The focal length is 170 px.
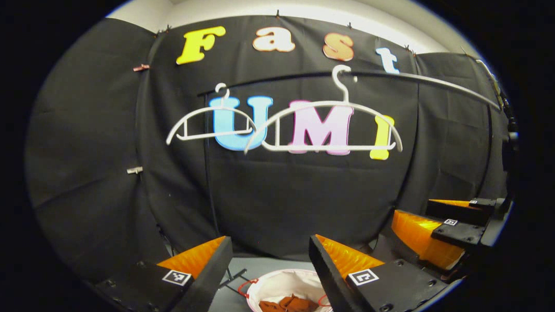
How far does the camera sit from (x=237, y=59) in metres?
0.763

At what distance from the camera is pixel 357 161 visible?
0.892 metres

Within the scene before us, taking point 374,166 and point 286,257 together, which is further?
point 286,257

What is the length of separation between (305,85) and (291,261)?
4.994 ft

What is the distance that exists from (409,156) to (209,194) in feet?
4.239

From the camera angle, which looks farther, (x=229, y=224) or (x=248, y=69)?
(x=229, y=224)

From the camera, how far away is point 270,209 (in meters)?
0.989

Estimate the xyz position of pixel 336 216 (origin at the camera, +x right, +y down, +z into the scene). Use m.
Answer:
(0.406, 0.459, 1.001)

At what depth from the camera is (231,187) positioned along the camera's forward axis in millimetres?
942

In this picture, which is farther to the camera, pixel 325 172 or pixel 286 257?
pixel 286 257

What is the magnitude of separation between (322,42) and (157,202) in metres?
1.642

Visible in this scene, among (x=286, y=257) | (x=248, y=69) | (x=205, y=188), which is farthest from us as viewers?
(x=286, y=257)

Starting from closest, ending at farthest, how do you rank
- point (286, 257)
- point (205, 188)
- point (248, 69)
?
point (248, 69), point (205, 188), point (286, 257)

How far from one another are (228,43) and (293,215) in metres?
1.278

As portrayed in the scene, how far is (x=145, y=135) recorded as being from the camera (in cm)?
82.5

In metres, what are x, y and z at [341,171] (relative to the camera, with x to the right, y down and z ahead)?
(0.375, 0.096, 0.907)

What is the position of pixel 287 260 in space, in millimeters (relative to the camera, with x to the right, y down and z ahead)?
(100, 1037, 1182)

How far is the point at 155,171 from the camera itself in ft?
2.902

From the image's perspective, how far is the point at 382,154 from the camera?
35.18 inches

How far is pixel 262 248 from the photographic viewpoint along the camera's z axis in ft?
3.685

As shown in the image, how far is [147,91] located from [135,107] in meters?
0.143

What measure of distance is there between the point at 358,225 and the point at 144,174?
1628 mm

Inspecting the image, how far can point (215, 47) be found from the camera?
0.725 metres
